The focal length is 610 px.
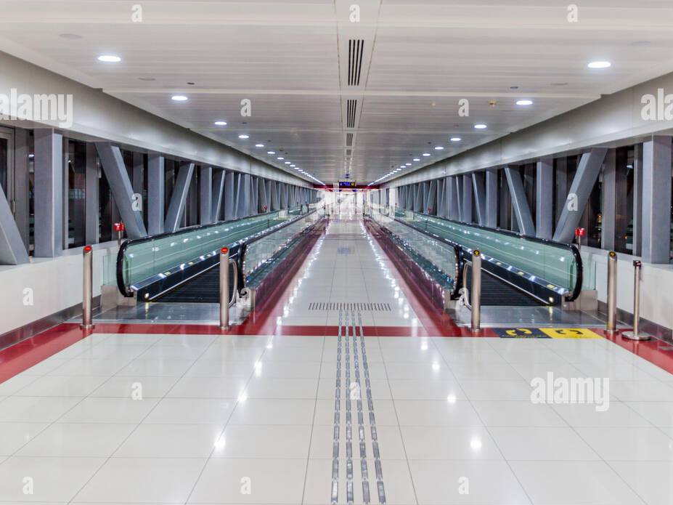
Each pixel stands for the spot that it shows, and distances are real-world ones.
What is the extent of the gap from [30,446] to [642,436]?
433 cm

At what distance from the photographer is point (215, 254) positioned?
15.0 metres

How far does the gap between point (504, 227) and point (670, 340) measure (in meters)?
13.5

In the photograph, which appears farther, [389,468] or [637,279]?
[637,279]

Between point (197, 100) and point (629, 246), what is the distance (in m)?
8.97

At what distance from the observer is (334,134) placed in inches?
616

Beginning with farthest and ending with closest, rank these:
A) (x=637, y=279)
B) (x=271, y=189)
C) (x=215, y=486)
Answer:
1. (x=271, y=189)
2. (x=637, y=279)
3. (x=215, y=486)

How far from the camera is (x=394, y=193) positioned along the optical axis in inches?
2142

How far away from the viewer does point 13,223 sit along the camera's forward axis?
776 centimetres

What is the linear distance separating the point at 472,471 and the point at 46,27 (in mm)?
5457

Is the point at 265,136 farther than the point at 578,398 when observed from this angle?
Yes

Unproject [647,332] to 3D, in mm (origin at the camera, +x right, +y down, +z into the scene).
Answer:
(4094, 1049, 7888)

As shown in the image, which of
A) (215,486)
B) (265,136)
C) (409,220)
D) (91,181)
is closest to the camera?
(215,486)

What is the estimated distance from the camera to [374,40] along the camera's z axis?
20.4ft

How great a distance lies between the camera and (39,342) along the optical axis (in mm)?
7401

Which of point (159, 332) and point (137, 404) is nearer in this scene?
point (137, 404)

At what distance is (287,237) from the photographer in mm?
17016

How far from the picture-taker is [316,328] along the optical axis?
8159mm

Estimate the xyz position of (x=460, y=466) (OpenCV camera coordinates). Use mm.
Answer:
(794, 1362, 3894)

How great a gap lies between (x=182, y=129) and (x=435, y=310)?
8417 millimetres

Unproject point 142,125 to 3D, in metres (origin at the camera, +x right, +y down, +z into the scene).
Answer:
(-3.74, -2.46, 11.80)

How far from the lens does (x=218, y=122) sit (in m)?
13.1

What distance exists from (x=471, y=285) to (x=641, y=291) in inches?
90.4
